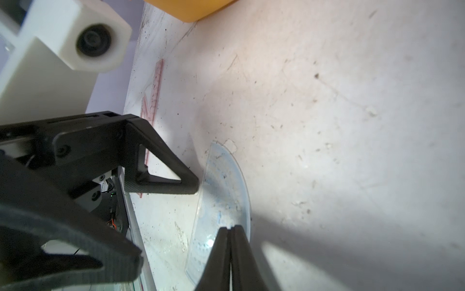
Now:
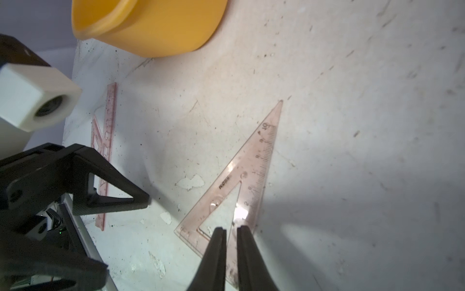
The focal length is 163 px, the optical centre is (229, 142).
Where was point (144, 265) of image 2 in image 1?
[170, 235]
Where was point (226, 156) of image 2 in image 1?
[266, 114]
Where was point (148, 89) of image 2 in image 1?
[189, 57]
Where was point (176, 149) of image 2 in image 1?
[210, 114]
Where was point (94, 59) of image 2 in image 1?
[148, 44]
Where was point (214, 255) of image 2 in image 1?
on the gripper
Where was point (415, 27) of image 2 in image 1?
out of view
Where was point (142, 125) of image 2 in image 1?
[180, 94]
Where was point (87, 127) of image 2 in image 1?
[138, 105]
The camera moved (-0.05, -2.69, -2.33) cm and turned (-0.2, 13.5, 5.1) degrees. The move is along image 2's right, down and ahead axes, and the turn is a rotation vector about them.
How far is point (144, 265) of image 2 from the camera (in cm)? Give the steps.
Same point in image 1: (170, 235)
Lens distortion: small, but non-square pixels can throw off triangulation
Depth by eye ~ 17.6 cm
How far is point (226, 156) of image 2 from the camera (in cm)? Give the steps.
Same point in image 1: (266, 114)
Lens distortion: small
With the camera's turn undone = (266, 114) rotated by (0.2, -13.5, -5.1) degrees = (224, 113)
Parallax in y = 113 - 156 = -43 px
Pixels from centre = 113 - 142 = -29 px
Depth = (focal length * move down - pixels from centre * move ahead) / parallax = (163 * (-2.69) - (-29) * (-2.33)) / (-43) = (-438.47 - 67.57) / (-43) = -506.04 / (-43) = 11.8 cm
